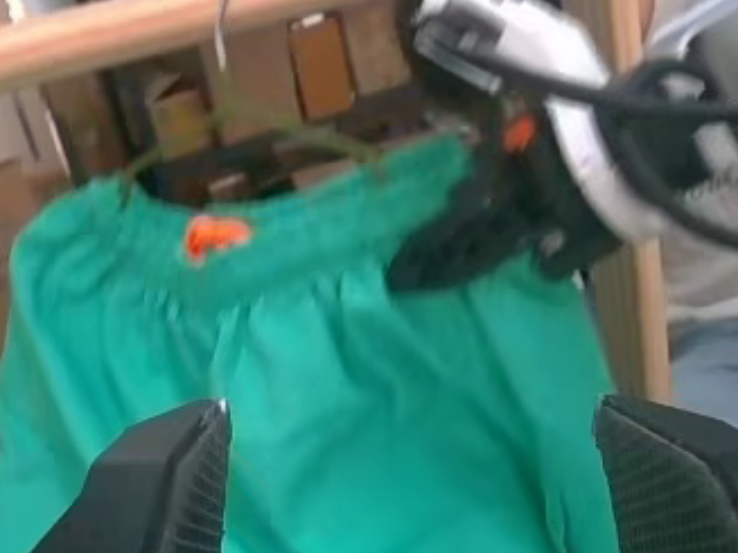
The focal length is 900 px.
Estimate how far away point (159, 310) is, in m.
0.337
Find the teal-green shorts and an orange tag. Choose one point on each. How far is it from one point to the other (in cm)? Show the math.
Teal-green shorts: pixel (470, 387), depth ≈ 34.7 cm
Orange tag: pixel (211, 235), depth ≈ 32.6 cm
Gap in the image plane ≈ 11.3 cm
Depth gap = 34.7 - 32.6 = 2.1 cm
Straight-line distance = √(gap in the image plane² + depth gap²) = √(11.3² + 2.1²) = 11.5 cm
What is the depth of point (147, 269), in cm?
33.3
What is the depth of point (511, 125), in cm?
28.8
